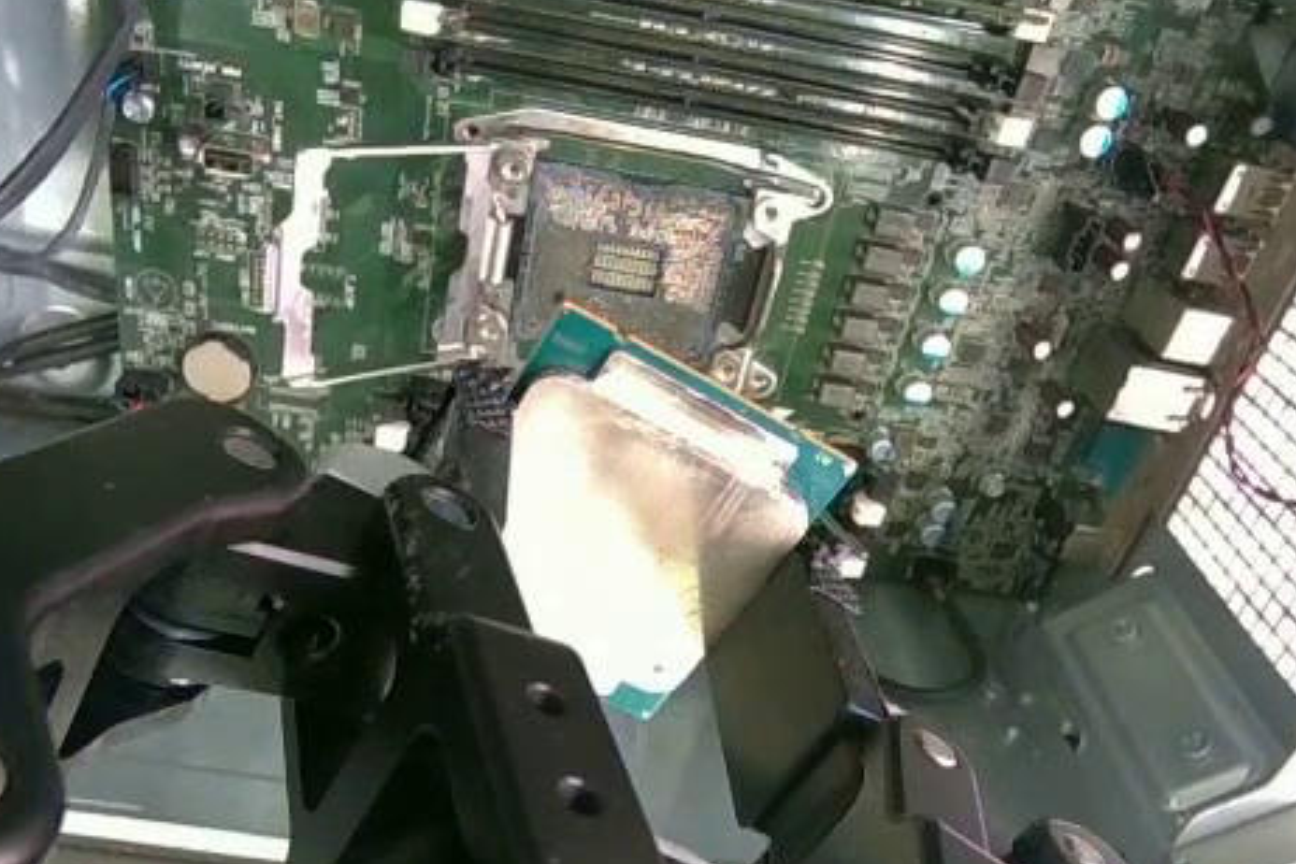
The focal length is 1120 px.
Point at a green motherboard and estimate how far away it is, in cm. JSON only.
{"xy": [986, 110], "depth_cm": 27.7}
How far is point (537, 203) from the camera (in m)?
0.299
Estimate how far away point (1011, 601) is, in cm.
37.5
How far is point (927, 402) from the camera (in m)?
0.335
